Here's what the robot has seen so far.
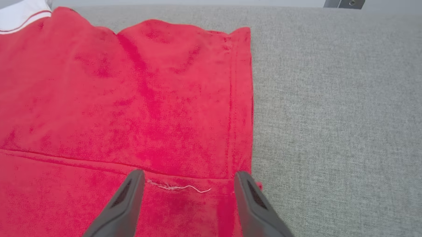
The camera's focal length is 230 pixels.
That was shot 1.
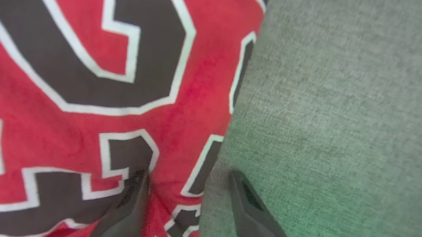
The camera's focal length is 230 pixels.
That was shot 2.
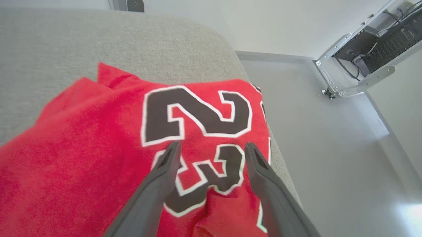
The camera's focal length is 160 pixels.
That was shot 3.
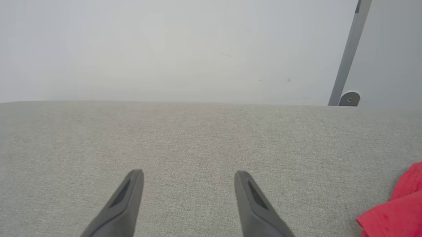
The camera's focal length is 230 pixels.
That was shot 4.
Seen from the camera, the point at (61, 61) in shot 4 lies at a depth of 0.659m.
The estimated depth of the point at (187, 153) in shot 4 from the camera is 0.301m.
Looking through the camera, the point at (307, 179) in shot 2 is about 0.089m away.
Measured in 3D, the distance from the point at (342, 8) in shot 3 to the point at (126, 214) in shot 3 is 0.907m.
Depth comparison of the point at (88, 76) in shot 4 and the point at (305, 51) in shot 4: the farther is the point at (88, 76) in shot 4.
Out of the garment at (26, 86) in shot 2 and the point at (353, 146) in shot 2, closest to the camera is the garment at (26, 86) in shot 2.
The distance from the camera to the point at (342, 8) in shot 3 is 0.592m.
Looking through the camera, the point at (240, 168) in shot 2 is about 0.091m away.
